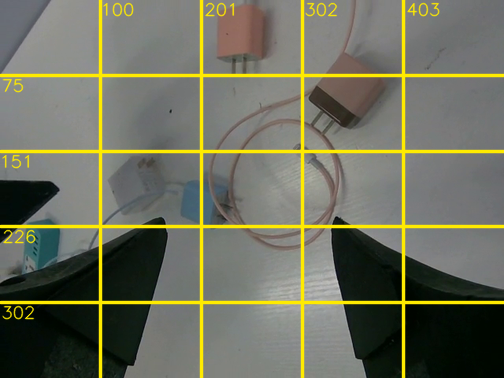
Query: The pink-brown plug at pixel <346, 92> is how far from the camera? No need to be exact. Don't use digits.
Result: nine inches
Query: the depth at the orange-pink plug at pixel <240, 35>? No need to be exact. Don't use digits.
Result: eleven inches
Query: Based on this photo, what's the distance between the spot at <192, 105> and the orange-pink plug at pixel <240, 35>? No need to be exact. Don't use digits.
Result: four inches
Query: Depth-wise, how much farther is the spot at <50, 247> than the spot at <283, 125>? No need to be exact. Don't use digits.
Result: nine inches
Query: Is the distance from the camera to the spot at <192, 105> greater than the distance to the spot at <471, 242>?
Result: yes
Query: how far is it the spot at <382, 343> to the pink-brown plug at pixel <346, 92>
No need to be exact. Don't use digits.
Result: eight inches
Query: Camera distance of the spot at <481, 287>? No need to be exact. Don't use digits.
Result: three inches
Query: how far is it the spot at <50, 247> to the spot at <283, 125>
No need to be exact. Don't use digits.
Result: nineteen inches
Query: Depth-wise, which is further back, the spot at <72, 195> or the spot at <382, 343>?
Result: the spot at <72, 195>
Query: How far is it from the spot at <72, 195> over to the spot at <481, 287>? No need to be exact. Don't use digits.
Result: twenty-two inches
